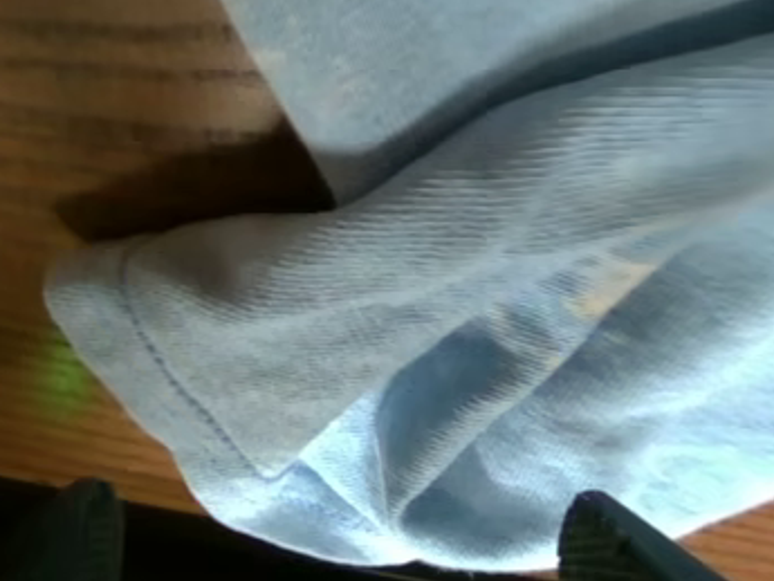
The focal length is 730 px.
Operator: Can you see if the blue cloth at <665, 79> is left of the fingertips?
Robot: no
